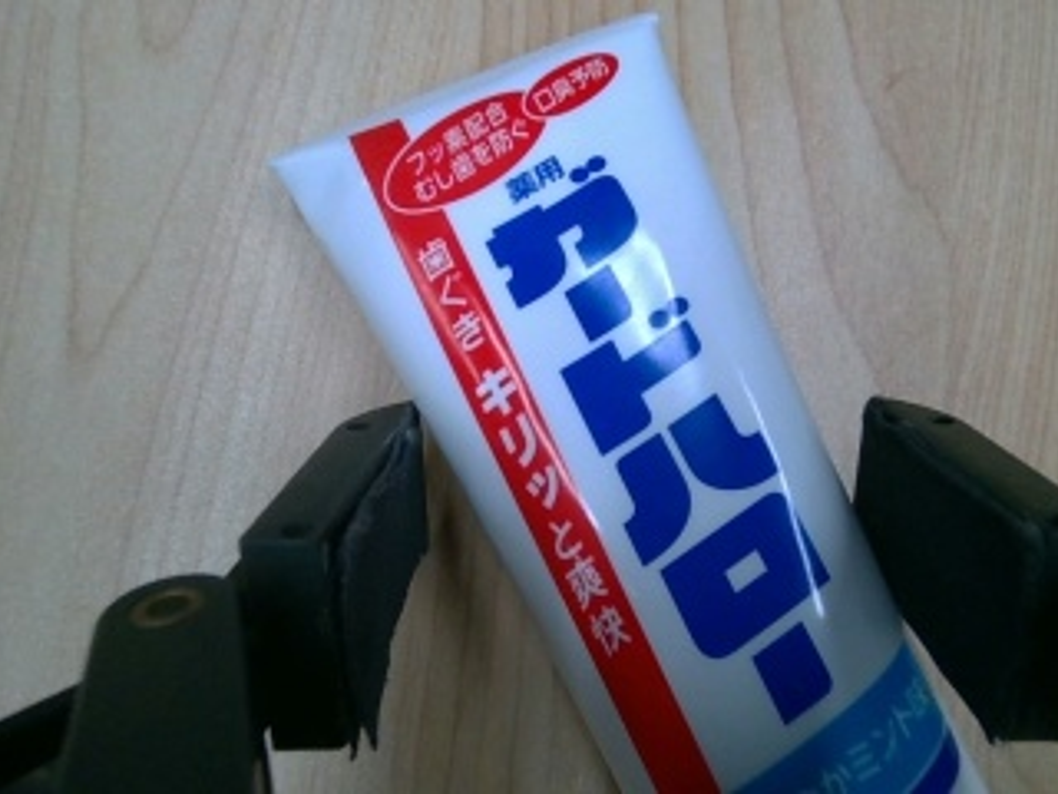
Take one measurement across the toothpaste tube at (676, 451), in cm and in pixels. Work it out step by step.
Real span ≈ 4.4 cm
Endpoints: (489, 531), (803, 398)
Span in pixels = √((803 − 489)² + (531 − 398)²) = 341 px
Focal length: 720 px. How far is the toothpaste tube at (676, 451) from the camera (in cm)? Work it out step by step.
Depth = focal length × real span ÷ span in pixels = 720 × 4.4 ÷ 341 = 9.3 cm
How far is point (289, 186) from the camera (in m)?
0.10
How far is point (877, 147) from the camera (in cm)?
12.5
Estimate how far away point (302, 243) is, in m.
0.11
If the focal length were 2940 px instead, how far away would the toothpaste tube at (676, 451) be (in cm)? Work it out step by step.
Depth = focal length × real span ÷ span in pixels = 2940 × 4.4 ÷ 341 = 37.9 cm
